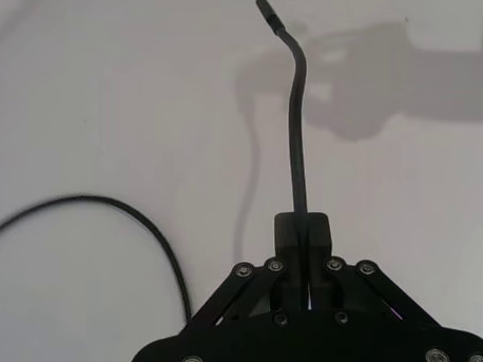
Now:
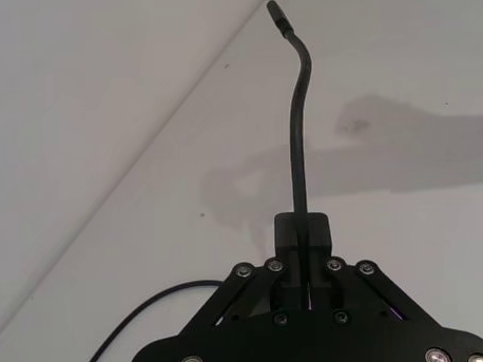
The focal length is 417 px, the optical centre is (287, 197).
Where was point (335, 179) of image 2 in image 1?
[262, 77]
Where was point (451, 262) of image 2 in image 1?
[382, 214]
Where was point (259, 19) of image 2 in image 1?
out of view
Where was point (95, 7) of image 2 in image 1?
out of view
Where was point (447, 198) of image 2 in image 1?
[394, 129]
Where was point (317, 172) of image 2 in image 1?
[241, 62]
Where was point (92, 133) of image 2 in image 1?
out of view
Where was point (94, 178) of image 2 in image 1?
out of view
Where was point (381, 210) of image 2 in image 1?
[311, 130]
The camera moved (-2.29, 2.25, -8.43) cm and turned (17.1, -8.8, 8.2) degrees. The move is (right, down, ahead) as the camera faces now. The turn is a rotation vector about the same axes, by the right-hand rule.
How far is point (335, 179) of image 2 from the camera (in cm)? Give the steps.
Same point in image 1: (262, 77)
Lens distortion: small
Corrected for the turn = (262, 77) rotated by (-17.1, 8.8, -8.2) degrees = (319, 204)
Shift in y = 204 − 179 = 25 px
Pixels from centre = 204 − 197 = 7 px
Depth = (focal length × move down − pixels from centre × move ahead) ÷ shift = (417 × 2.25 − 7 × (-8.43)) ÷ 25 = (938.25 − (-59.01)) ÷ 25 = 997.26 ÷ 25 = 39.9 cm
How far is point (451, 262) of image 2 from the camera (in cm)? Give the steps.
Same point in image 1: (382, 214)
Lens distortion: small
Corrected for the turn = (382, 214) rotated by (-17.1, 8.8, -8.2) degrees = (471, 328)
Shift in y = 328 − 262 = 66 px
Pixels from centre = 328 − 197 = 131 px
Depth = (focal length × move down − pixels from centre × move ahead) ÷ shift = (417 × 2.25 − 131 × (-8.43)) ÷ 66 = (938.25 − (-1104.33)) ÷ 66 = 2042.58 ÷ 66 = 30.9 cm
